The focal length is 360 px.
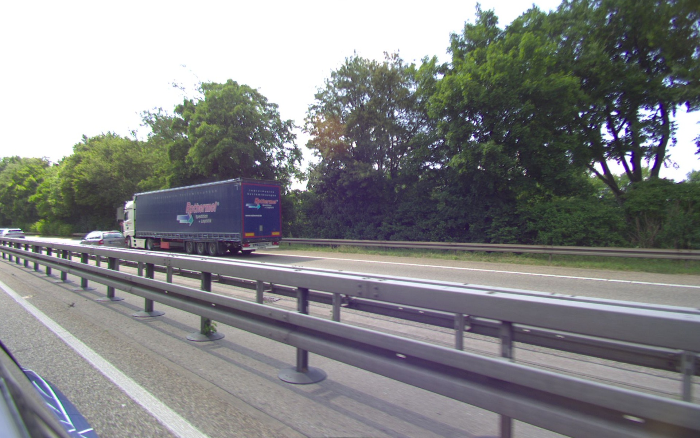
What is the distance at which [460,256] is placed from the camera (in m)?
16.7

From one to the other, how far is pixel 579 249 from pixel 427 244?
20.8 ft

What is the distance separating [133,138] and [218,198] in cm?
3552

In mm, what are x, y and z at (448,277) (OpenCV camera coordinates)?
(3288, 1846, 11539)

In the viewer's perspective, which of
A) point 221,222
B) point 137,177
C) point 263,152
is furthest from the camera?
point 137,177

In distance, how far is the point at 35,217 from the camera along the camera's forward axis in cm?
7408

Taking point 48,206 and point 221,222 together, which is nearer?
point 221,222

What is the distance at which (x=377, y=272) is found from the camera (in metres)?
13.1

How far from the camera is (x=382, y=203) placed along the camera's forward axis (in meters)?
23.0

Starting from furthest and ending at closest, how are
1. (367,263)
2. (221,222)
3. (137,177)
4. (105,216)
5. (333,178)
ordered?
(105,216) > (137,177) > (333,178) > (221,222) > (367,263)

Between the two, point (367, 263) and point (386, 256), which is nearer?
point (367, 263)

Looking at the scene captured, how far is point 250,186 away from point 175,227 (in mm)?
8118

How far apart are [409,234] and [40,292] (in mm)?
16848

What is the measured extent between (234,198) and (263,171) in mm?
18089

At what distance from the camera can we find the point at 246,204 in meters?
17.9

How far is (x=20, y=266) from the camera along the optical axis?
14.2 metres

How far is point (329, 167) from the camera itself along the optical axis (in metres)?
22.9

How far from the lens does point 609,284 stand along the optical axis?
9.97m

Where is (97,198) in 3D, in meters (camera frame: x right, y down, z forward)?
(-32.45, -2.49, 47.83)

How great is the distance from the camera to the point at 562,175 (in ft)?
52.9

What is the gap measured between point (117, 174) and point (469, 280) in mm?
46380

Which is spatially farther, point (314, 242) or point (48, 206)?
point (48, 206)

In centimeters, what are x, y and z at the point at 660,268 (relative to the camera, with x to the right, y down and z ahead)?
(1039, 162, 1198)
